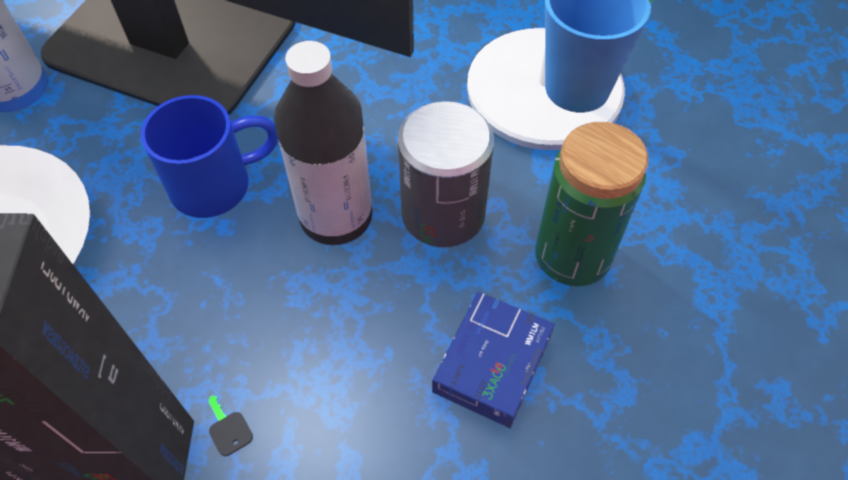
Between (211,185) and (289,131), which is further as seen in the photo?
(211,185)

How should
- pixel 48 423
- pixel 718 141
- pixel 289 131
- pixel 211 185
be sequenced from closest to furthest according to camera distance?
pixel 48 423
pixel 289 131
pixel 211 185
pixel 718 141

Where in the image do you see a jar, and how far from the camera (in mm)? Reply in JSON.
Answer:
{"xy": [590, 202], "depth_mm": 541}

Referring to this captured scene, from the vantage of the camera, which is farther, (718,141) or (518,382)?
(718,141)

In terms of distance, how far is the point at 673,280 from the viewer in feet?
2.128

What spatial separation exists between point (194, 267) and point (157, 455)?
0.192 meters

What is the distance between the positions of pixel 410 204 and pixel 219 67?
0.275 metres

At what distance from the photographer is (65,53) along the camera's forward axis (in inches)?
30.52

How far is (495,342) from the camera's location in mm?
590

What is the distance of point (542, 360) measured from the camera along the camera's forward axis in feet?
2.004

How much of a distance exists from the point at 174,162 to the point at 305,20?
0.178 m

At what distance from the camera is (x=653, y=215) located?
0.683m

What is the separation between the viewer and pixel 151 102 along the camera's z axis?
0.747 m

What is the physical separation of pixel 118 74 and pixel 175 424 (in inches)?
15.22

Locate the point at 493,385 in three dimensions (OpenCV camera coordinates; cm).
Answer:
(5.1, 10.8, 57.2)

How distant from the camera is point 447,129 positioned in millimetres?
593

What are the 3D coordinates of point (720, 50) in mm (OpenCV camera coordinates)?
(303, -194, 790)

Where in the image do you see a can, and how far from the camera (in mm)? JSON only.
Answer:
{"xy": [444, 172], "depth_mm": 574}

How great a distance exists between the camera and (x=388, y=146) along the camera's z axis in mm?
725
